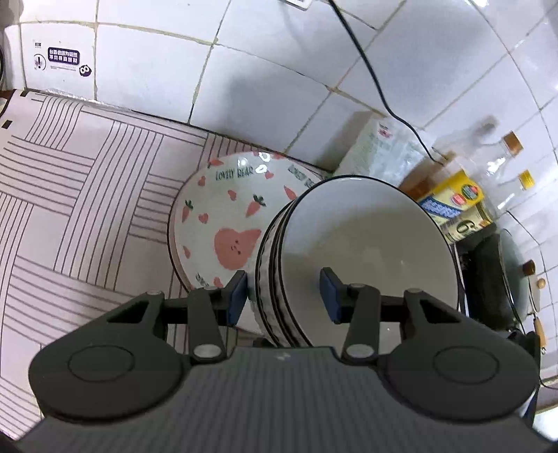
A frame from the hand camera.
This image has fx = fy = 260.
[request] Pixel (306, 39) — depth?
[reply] About 233 millimetres.
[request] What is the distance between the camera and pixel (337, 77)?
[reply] Somewhere near 275 millimetres.
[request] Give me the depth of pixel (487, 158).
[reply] Maybe 297 millimetres.
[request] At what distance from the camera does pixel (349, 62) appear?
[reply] I'd say 254 millimetres.
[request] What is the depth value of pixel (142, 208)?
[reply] About 251 millimetres from the camera.
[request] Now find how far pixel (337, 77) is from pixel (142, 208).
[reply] Around 266 millimetres, point to point.
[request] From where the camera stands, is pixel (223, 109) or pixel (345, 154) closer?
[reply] Pretty sure it's pixel (223, 109).
